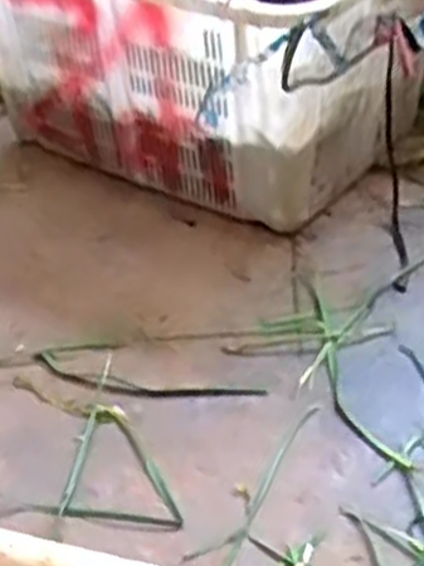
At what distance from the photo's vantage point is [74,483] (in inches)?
41.65

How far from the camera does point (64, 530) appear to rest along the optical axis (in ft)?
3.35

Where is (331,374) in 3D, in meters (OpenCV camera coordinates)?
(0.146, 0.112, 1.195)

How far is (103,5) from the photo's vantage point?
1.33 m

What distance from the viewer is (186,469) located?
42.44 inches

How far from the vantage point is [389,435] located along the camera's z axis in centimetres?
111.8

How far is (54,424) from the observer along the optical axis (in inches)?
44.97

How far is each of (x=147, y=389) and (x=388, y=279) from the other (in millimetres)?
396

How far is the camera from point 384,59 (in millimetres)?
1286

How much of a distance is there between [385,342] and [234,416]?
0.794 ft

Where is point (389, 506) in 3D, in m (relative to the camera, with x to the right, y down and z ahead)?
(0.189, 0.238, 1.032)

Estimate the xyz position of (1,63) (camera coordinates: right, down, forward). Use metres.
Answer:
(-0.333, -0.346, 1.559)

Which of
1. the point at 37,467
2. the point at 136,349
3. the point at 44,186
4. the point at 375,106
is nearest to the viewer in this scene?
the point at 37,467

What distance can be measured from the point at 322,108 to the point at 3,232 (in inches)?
20.03

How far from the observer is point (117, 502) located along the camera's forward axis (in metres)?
1.04

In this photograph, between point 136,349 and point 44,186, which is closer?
point 136,349

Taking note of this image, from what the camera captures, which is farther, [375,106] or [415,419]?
[375,106]

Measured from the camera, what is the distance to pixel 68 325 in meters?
1.30

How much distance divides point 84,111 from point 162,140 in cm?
14.7

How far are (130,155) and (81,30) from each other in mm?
203

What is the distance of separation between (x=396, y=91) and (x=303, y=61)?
0.17 meters

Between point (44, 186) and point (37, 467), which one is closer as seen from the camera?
point (37, 467)

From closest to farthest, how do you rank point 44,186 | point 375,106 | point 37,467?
1. point 37,467
2. point 375,106
3. point 44,186
